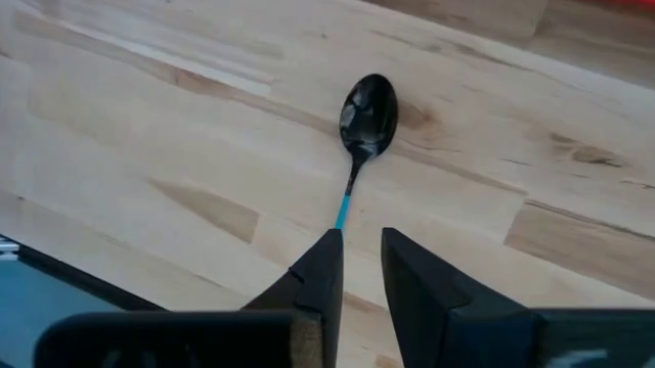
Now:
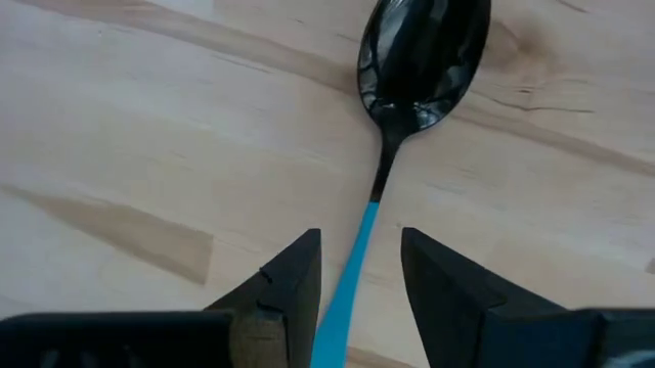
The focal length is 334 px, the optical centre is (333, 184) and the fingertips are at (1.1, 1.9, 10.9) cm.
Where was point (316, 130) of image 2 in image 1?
[317, 155]
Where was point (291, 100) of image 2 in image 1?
[305, 139]
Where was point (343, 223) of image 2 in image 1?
[329, 207]
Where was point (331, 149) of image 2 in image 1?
[325, 166]
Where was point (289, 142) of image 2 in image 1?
[302, 161]
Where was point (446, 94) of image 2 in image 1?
[381, 139]
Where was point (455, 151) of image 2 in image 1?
[391, 169]
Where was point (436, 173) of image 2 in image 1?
[381, 181]
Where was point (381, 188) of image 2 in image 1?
[351, 188]
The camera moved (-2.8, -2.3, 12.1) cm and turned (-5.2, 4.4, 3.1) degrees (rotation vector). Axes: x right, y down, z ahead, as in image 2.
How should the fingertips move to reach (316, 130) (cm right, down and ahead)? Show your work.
Same point in image 1: (317, 155)
Lens distortion: small
Without the rotation = (317, 155) rotated by (5.2, -4.4, -3.1) degrees = (288, 125)
Parallax in x = 288 - 316 = -28 px
Pixels from centre = 288 - 333 = -45 px
Depth = (focal length * move right - pixels from centre * move ahead) / parallax = (334 * (-2.8) - (-45) * 12.1) / (-28) = (-935.2 - (-544.5)) / (-28) = -390.7 / (-28) = 14.0 cm
Right of the camera = (x - centre x) * depth / focal length = (316 - 333) * 14.0 / 334 = -0.7 cm
Down from the camera = (y - centre y) * depth / focal length = (130 - 184) * 14.0 / 334 = -2.3 cm
Offset = (right, down, depth) - fingertips = (-0.7, -2.3, 14.0) - (1.1, 1.9, 10.9) = (-1.8, -4.2, 3.1) cm
Between the fingers? no
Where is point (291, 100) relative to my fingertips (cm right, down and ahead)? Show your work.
Same point in image 1: (305, 139)
Lens distortion: small
Without the rotation = (305, 139) rotated by (5.2, -4.4, -3.1) degrees = (275, 109)
Parallax in x = 275 - 291 = -16 px
Pixels from centre = 275 - 333 = -58 px
Depth = (focal length * move right - pixels from centre * move ahead) / parallax = (334 * (-2.8) - (-58) * 12.1) / (-16) = (-935.2 - (-701.8)) / (-16) = -233.4 / (-16) = 14.6 cm
Right of the camera = (x - centre x) * depth / focal length = (291 - 333) * 14.6 / 334 = -1.8 cm
Down from the camera = (y - centre y) * depth / focal length = (100 - 184) * 14.6 / 334 = -3.7 cm
Offset = (right, down, depth) - fingertips = (-1.8, -3.7, 14.6) - (1.1, 1.9, 10.9) = (-2.9, -5.6, 3.7) cm
Between the fingers? no
